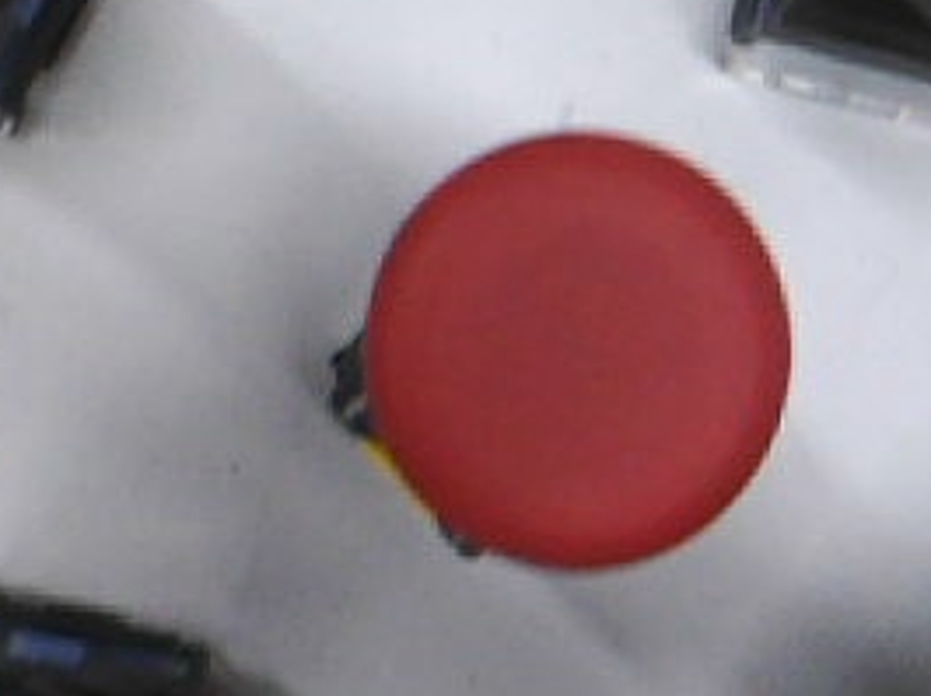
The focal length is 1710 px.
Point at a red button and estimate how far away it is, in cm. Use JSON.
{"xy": [575, 316], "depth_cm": 15.0}
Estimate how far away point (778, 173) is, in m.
0.228
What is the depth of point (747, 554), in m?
0.231
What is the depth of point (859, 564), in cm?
23.3
